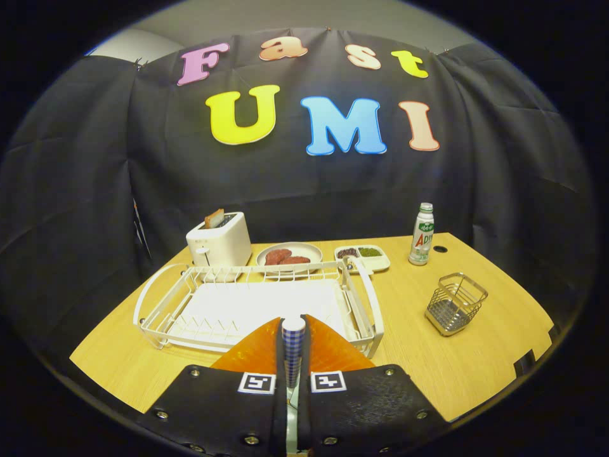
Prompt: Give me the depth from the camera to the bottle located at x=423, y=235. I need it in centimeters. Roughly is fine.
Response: Approx. 50 centimeters.

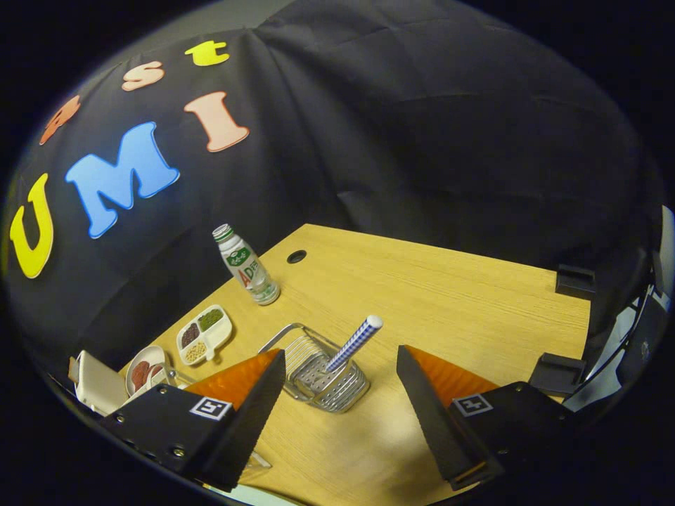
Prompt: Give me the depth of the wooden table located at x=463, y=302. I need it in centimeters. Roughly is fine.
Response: Approx. 29 centimeters.

